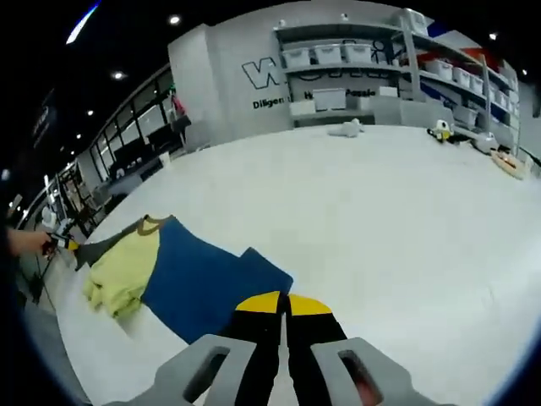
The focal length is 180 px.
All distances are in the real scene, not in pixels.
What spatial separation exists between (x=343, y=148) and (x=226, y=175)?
36.9 centimetres

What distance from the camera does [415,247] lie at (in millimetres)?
179

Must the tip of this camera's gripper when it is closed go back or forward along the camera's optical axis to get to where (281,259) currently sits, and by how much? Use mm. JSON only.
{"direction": "forward", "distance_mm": 92}

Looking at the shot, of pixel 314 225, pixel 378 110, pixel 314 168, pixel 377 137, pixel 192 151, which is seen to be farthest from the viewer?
pixel 192 151

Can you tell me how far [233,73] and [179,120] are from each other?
105.2 cm

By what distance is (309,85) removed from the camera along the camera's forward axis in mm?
1958

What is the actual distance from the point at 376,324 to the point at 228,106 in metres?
2.829

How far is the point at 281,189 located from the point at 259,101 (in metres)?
2.408

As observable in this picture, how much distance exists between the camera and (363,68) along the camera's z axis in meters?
1.640

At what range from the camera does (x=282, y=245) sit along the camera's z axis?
9.39 inches

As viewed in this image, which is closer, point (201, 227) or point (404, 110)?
point (201, 227)

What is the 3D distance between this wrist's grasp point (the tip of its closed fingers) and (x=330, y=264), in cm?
8.4

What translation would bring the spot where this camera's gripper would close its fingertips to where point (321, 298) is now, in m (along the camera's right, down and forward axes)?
(0.030, 0.033, 0.037)

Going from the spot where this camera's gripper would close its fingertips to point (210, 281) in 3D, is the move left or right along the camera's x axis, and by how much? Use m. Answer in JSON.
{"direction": "left", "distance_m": 0.102}

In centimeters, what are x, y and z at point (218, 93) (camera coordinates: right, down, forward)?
(-86.7, -164.9, 198.4)

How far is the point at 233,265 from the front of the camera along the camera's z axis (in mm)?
217

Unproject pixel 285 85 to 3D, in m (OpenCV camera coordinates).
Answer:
(0.060, -1.732, 2.019)

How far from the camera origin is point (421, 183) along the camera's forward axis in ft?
0.924

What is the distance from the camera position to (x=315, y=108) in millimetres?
1742

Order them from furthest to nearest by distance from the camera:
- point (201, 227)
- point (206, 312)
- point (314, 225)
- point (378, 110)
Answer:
point (378, 110) > point (201, 227) > point (314, 225) > point (206, 312)

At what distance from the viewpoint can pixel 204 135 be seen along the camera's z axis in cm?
210.5

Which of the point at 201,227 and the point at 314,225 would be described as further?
the point at 201,227

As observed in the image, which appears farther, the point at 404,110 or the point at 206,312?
the point at 404,110

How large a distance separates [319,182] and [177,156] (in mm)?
2436

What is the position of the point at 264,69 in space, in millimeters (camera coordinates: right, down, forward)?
(-232, -1970, 1898)

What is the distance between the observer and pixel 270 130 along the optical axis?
2438 mm

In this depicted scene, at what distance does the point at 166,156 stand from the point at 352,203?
1.106 metres
